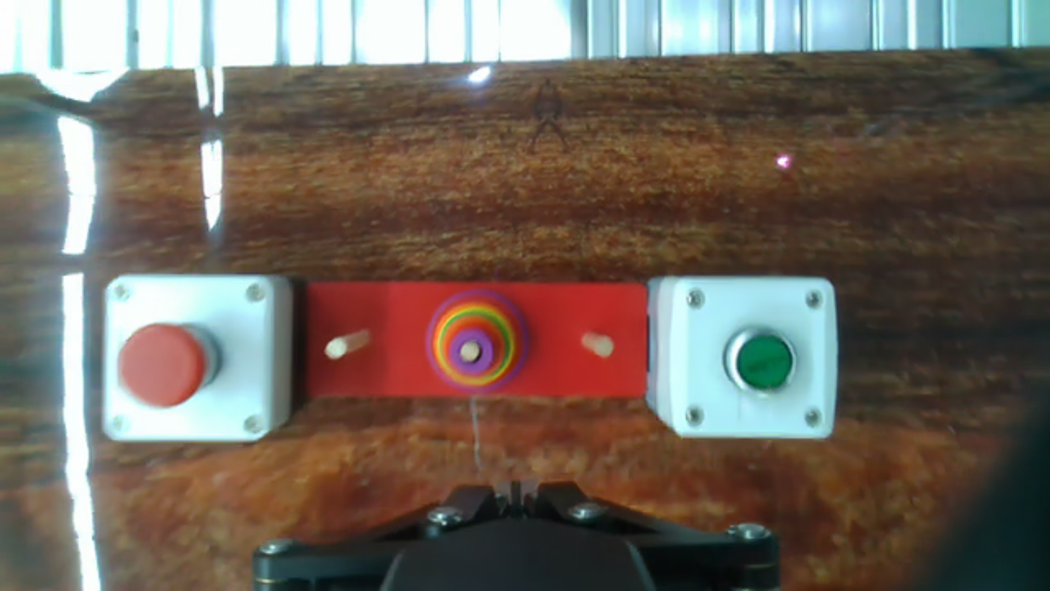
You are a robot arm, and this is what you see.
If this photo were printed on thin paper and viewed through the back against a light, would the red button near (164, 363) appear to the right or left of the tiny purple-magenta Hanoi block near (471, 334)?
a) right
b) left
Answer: a
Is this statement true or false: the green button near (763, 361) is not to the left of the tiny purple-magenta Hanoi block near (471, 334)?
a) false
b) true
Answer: b
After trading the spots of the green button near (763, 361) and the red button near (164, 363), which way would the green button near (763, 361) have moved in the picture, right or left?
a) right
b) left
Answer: b
